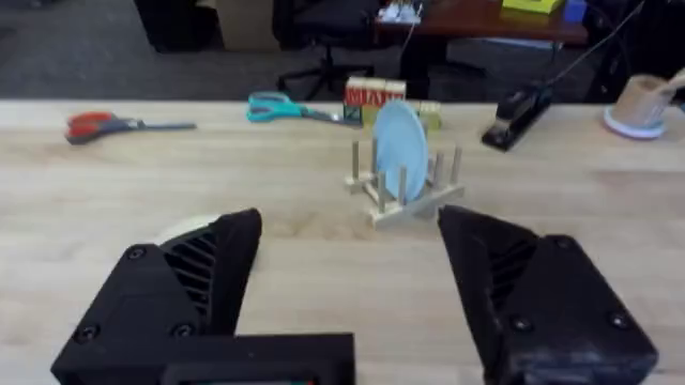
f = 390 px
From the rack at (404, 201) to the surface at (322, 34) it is 6 feet.
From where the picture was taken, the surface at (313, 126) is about 2 feet away.
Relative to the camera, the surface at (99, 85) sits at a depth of 9 feet.
